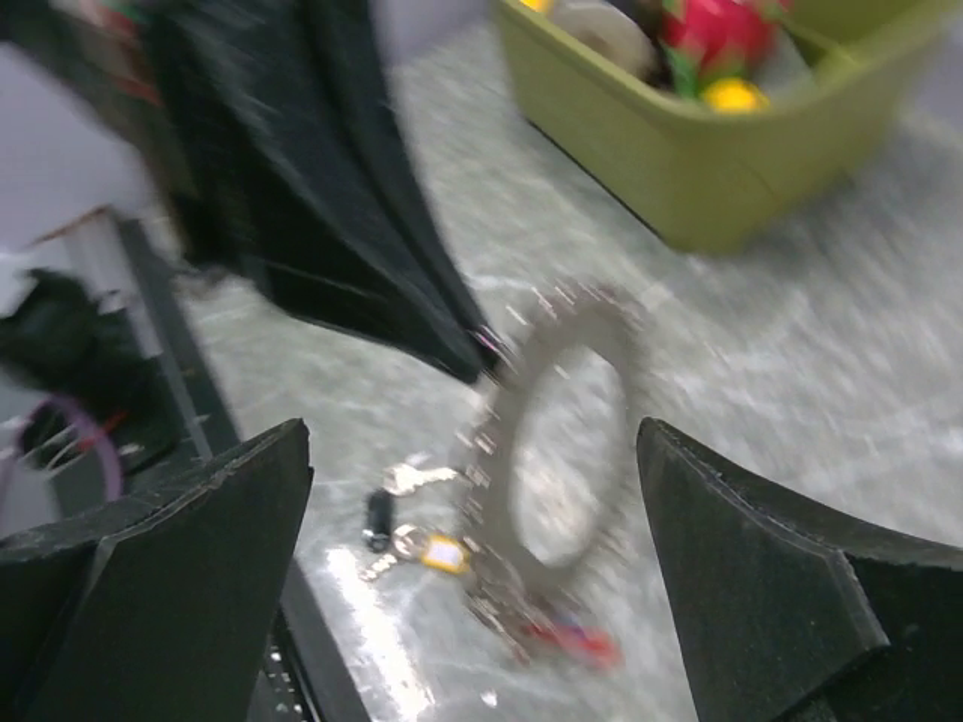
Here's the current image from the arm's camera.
the bin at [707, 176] forward distance from tips along the approach axis (centimeters): 30.3
the bin horizontal side vs hand: right
